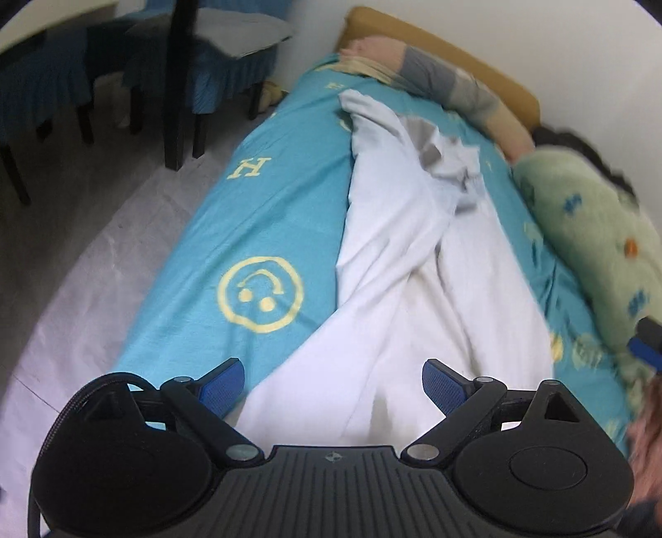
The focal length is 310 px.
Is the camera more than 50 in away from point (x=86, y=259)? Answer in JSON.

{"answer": false}

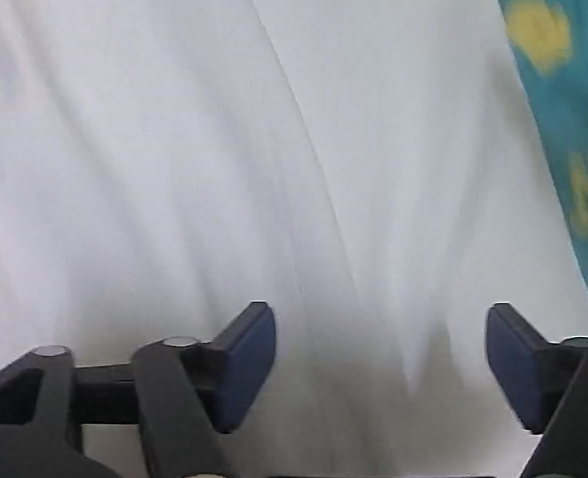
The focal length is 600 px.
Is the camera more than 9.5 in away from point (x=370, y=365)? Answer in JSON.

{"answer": false}

